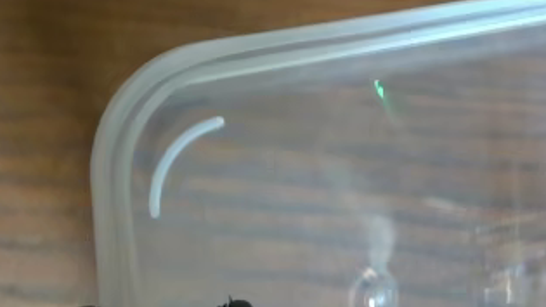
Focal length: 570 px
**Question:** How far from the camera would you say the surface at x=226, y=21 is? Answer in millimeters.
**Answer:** The depth is 201 millimeters.

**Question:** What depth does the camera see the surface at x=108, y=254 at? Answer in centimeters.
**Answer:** 18.7 centimeters.

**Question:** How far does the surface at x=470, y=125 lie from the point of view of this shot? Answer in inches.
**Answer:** 9.3 inches or so.

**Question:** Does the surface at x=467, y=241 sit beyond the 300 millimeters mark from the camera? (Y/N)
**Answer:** N

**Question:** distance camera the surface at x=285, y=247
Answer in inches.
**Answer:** About 8.2 inches.

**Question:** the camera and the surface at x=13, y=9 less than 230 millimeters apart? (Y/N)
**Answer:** Y

